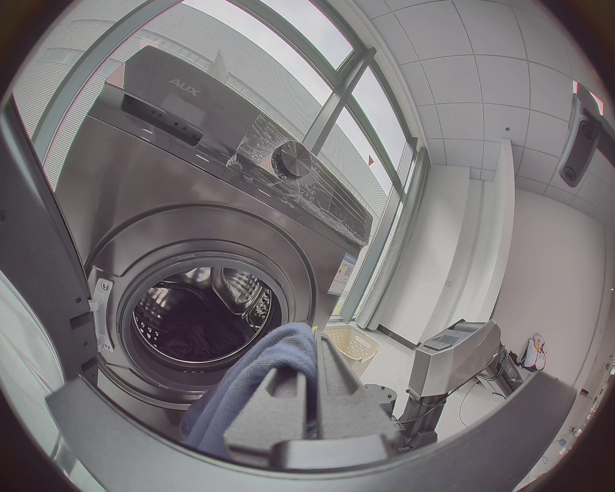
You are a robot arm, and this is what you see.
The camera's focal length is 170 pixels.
Measured from the camera, the point at (281, 104) is 90.2 cm away.
Measured from the camera, the point at (262, 146) is 20.8 cm away.
Measured from the camera, the point at (309, 203) is 27.9 cm away.
Measured from the camera, the point at (229, 346) is 39.2 cm away.
Measured from the camera, the point at (275, 211) is 25.3 cm away.
Measured from the camera, the point at (210, 351) is 35.2 cm away.
The point at (303, 129) is at a depth of 107.3 cm.
